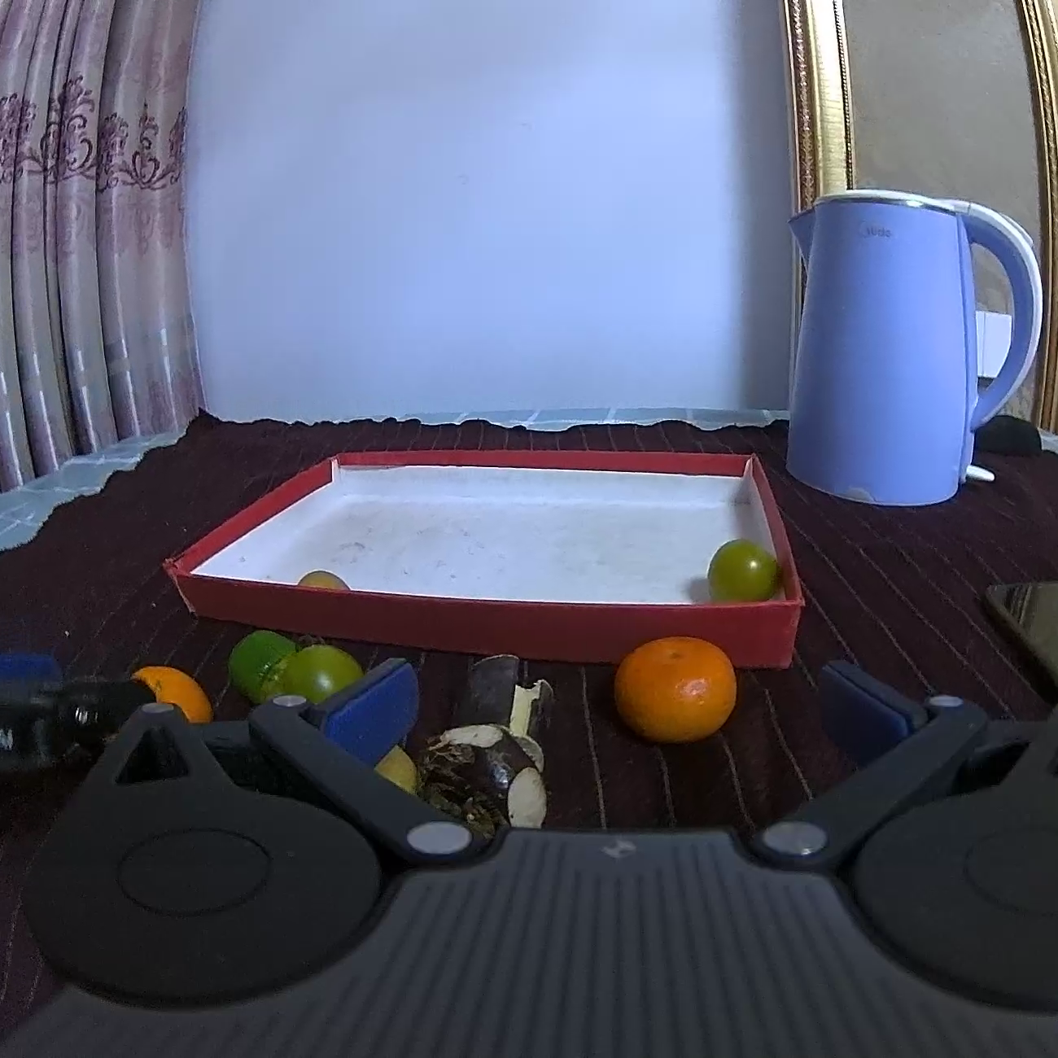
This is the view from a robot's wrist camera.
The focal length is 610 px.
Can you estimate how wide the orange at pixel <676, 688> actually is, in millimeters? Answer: approximately 43 millimeters
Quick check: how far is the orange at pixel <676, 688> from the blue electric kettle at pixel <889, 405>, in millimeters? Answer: approximately 301 millimeters
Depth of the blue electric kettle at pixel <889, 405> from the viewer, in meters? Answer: approximately 0.402 meters
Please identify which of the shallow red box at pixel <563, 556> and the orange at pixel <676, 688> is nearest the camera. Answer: the orange
